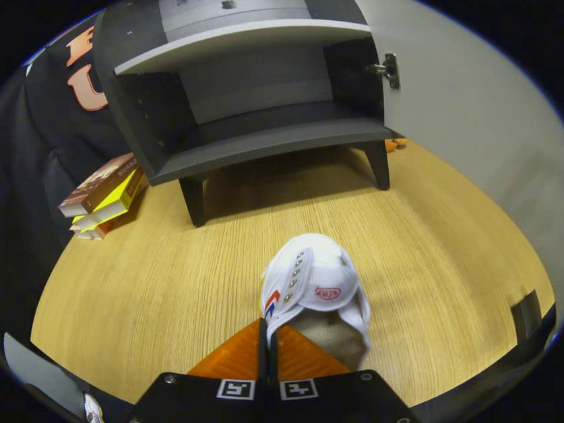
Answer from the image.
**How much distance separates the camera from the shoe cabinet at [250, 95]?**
About 44.7 cm.

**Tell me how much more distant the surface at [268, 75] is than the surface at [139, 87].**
Depth difference is 19.6 cm.

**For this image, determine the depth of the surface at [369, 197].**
33.4 cm, roughly.

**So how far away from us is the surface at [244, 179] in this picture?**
That's 44.2 cm.

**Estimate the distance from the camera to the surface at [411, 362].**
That's 13.3 cm.

